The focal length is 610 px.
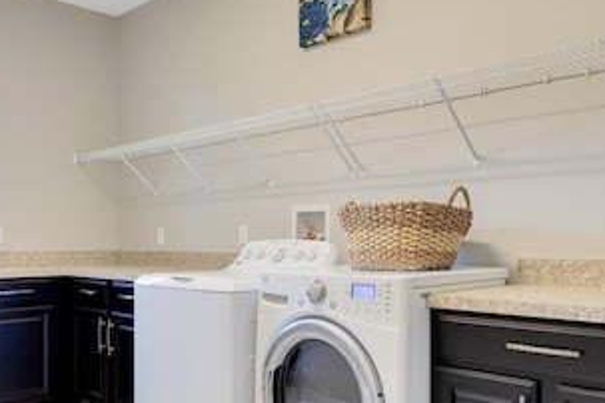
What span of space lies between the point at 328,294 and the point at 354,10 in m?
1.49

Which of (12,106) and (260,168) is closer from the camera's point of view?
(260,168)

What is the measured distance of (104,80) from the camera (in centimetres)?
450

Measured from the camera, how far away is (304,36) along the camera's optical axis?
3.10 metres

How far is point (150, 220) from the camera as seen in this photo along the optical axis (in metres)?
4.13

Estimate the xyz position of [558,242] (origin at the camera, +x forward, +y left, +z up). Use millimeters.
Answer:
(2145, -921, -151)

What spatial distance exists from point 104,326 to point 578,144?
8.23 ft

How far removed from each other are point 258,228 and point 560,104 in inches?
67.3

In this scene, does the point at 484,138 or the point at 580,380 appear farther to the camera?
the point at 484,138

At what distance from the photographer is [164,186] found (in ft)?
13.2

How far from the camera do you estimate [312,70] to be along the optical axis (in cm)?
308

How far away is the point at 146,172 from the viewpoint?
4181mm

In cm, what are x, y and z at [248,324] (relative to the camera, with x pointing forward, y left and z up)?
(226, 20, -47)

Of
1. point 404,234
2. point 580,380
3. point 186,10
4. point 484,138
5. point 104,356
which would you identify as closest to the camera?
point 580,380

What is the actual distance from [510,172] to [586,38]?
0.52 meters

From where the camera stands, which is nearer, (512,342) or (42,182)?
(512,342)

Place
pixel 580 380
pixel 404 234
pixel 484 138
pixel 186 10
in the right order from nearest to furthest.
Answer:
pixel 580 380 → pixel 404 234 → pixel 484 138 → pixel 186 10

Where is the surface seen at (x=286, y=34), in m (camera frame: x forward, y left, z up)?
(3.23, 0.07, 0.85)

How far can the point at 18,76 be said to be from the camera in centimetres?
408

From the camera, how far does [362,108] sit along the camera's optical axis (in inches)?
112

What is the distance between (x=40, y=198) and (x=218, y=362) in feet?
7.94

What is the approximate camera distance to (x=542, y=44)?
7.32ft

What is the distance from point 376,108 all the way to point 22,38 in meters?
2.58
